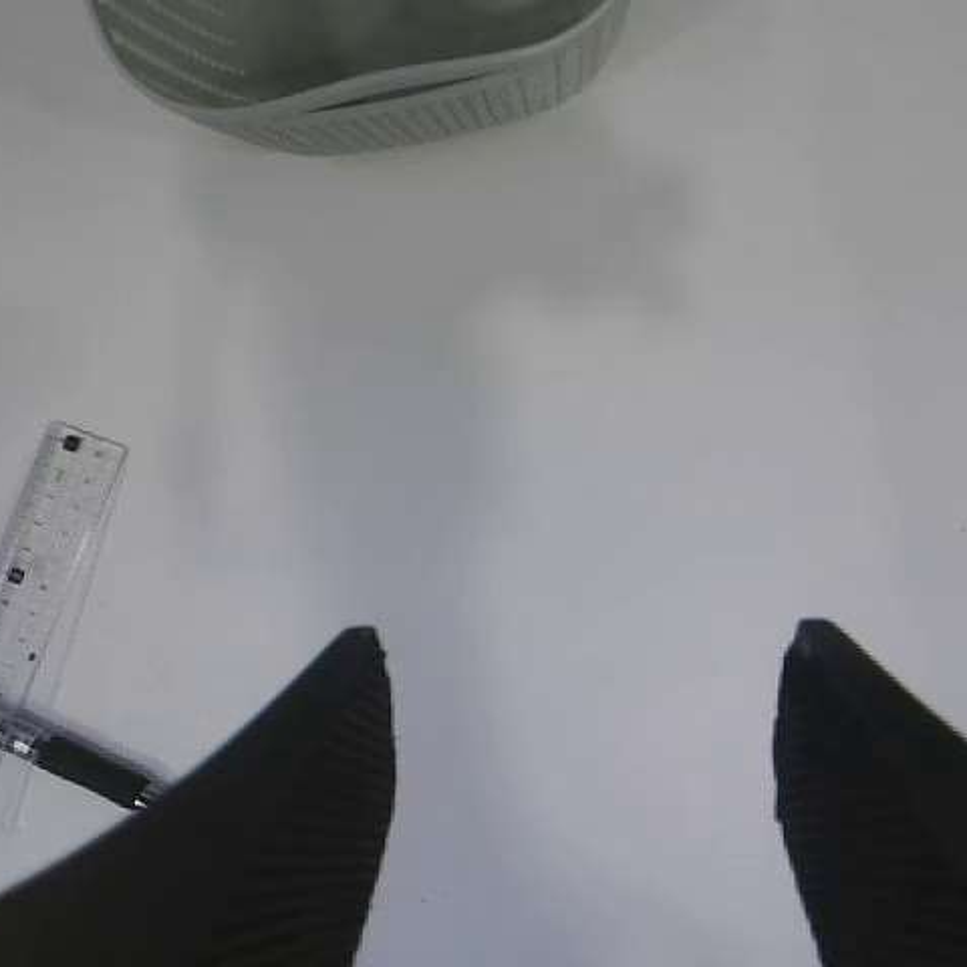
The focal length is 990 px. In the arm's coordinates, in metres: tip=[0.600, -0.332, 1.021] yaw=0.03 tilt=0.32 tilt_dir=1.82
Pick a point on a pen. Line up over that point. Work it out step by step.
Pen: at (69, 756)
Where the gripper would land: (611, 446)
Offset right in the image ≈ -0.190 m
Offset up in the image ≈ -0.106 m
Image right, in the arm's axes = (cos(yaw), sin(yaw)) = (cos(0.03), sin(0.03)) = (1.000, 0.030)
Image up, in the arm's axes = (-sin(yaw), cos(yaw)) = (-0.030, 1.000)
Move = offset right × image right + offset up × image up = -0.190 × (1.000, 0.030) + (-0.106) × (-0.030, 1.000) = (-0.187, -0.112) m
New position = tip + move = (0.600, -0.332) + (-0.187, -0.112) = (0.413, -0.444) m
Distance to move = √((-0.187)² + (-0.112)²) = 0.218 m
Lined up already (within 0.02 m)? 0.218 ≥ 0.02, so no
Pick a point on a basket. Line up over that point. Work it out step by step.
Basket: at (383, 83)
Where the gripper would land: (611, 446)
Offset right in the image ≈ -0.054 m
Offset up in the image ≈ 0.101 m
Image right, in the arm's axes = (cos(yaw), sin(yaw)) = (cos(0.03), sin(0.03)) = (1.000, 0.030)
Image up, in the arm's axes = (-sin(yaw), cos(yaw)) = (-0.030, 1.000)
Move = offset right × image right + offset up × image up = -0.054 × (1.000, 0.030) + 0.101 × (-0.030, 1.000) = (-0.057, 0.099) m
New position = tip + move = (0.600, -0.332) + (-0.057, 0.099) = (0.543, -0.233) m
Distance to move = √((-0.057)² + 0.099²) = 0.114 m
Lined up already (within 0.02 m)? 0.114 ≥ 0.02, so no
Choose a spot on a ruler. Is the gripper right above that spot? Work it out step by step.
Ruler: at (29, 607)
Where the gripper would land: (611, 446)
Offset right in the image ≈ -0.208 m
Offset up in the image ≈ -0.056 m
Image right, in the arm's axes = (cos(yaw), sin(yaw)) = (cos(0.03), sin(0.03)) = (1.000, 0.030)
Image up, in the arm's axes = (-sin(yaw), cos(yaw)) = (-0.030, 1.000)
Move = offset right × image right + offset up × image up = -0.208 × (1.000, 0.030) + (-0.056) × (-0.030, 1.000) = (-0.206, -0.062) m
New position = tip + move = (0.600, -0.332) + (-0.206, -0.062) = (0.394, -0.394) m
Distance to move = √((-0.206)² + (-0.062)²) = 0.215 m
Lined up (within 0.02 m)? 0.215 ≥ 0.02, so no
